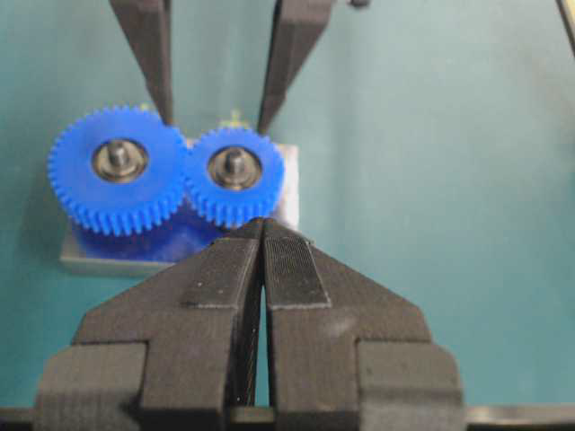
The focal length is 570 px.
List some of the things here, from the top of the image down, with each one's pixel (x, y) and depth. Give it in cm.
- blue plastic gear: [97, 205]; 32.2 cm
- blue plastic gear: [221, 206]; 33.0 cm
- silver metal block: [74, 256]; 35.0 cm

